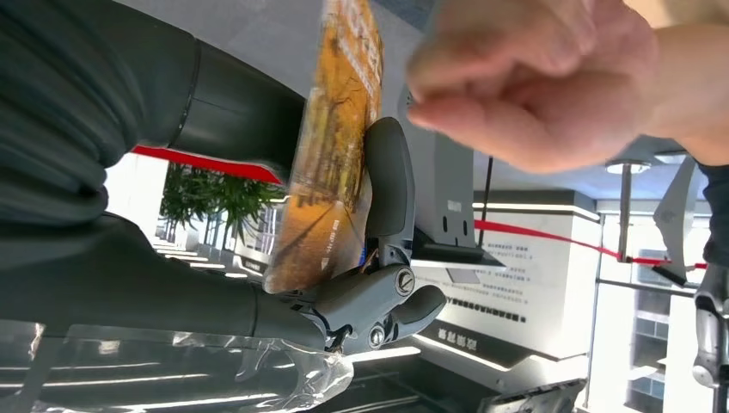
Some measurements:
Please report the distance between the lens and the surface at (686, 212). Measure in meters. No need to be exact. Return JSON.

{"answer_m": 3.06}

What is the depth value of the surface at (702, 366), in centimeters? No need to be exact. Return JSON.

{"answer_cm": 156}

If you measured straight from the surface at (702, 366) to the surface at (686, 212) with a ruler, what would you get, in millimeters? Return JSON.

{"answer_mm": 2058}

